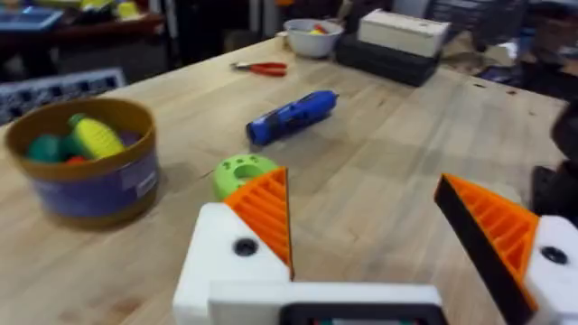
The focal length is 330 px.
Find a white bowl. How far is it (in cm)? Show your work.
Pixel: (312, 45)
Edge pixels: (288, 38), (338, 38)
Span in pixels = 338 − 288 = 50 px
Physical span ≈ 12.7 cm
Distance from the camera = focal length × physical span / span in pixels = 330 × 12.7 / 50 = 83.8 cm
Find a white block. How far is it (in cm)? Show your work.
Pixel: (408, 34)
Edge pixels: (359, 24), (442, 41)
Span in pixels = √((442 − 359)² + (41 − 24)²) = 85 px
Physical span ≈ 19.9 cm
Distance from the camera = focal length × physical span / span in pixels = 330 × 19.9 / 85 = 77.3 cm
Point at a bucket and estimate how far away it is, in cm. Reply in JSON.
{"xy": [97, 192], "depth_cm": 32.0}
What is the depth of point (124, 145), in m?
0.38
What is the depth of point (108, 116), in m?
0.41
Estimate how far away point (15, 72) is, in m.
1.35
